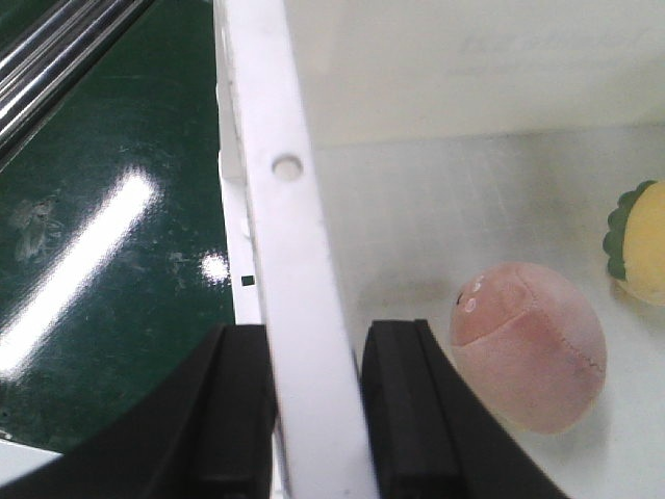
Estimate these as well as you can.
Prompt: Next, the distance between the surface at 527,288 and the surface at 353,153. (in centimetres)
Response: Somewhere around 14.8 centimetres.

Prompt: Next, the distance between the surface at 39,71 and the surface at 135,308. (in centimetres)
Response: Somewhere around 19.8 centimetres.

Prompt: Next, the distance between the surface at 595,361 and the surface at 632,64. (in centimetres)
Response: Somewhere around 18.9 centimetres.

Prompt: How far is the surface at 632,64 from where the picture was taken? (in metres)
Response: 0.325 metres or so.

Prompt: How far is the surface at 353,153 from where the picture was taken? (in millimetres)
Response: The surface at 353,153 sits about 356 millimetres away.

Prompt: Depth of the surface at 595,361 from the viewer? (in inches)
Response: Maybe 10.6 inches.

